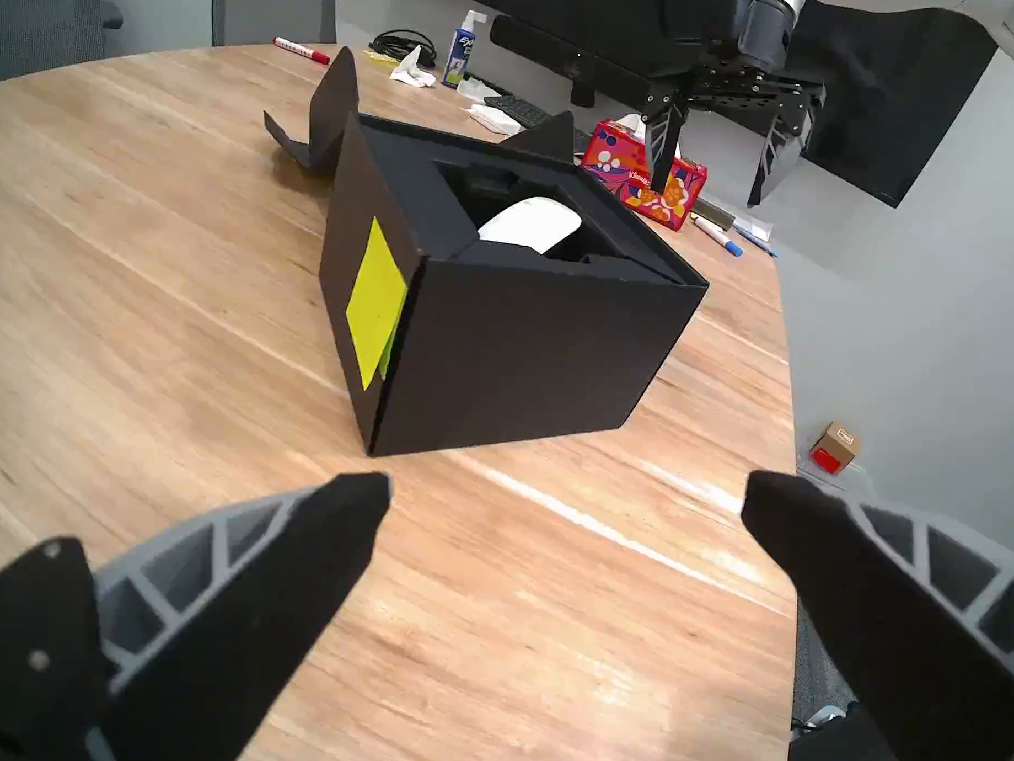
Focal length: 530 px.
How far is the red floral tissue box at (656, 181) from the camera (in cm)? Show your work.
Real size: about 22.7 cm
Opposite edges: (587, 148), (695, 201)
Size in the image = sqrt((695 - 587)^2 + (201 - 148)^2) = 120 px
Distance = focal length * real size / size in the image = 530 * 22.7 / 120 = 100.3 cm
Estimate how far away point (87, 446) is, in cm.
26.0
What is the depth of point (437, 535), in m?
0.318
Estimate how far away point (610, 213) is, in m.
0.471
